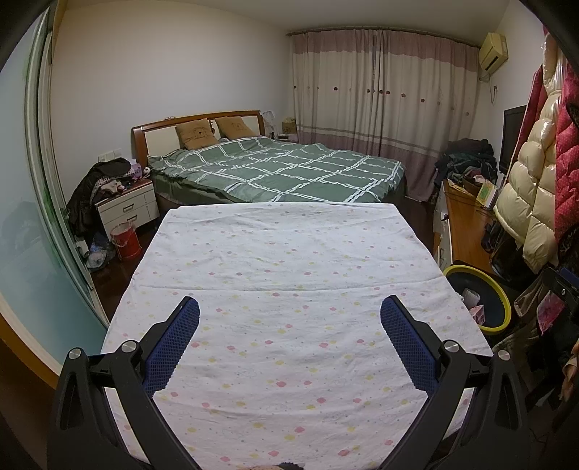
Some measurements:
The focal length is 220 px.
Checking: how far is pixel <448, 171> from my camera right now? Answer in metres.
Answer: 1.816 m
Between pixel <257, 387> and pixel <117, 277>, how far is it? Answer in metres.
Answer: 1.741 m
Kindly provide the distance between pixel <330, 256> and pixel <448, 171>. Answer in metres.
Answer: 2.244 m
Who's closer to the camera, pixel <436, 328> or pixel <262, 270>?
Answer: pixel <436, 328>
Where along the depth axis is pixel <412, 207>, counting from the camera? Answer in metres.
Answer: 2.563 m
Determine the distance from pixel <436, 328> to pixel <262, 270>. Answer in metres.
Answer: 0.311 m
Does pixel <257, 387> lie beyond 0.4 m of the camera? Return a boolean.
Answer: false
What depth does the camera see pixel <117, 277> at? Answer in metres.
Answer: 1.355 m
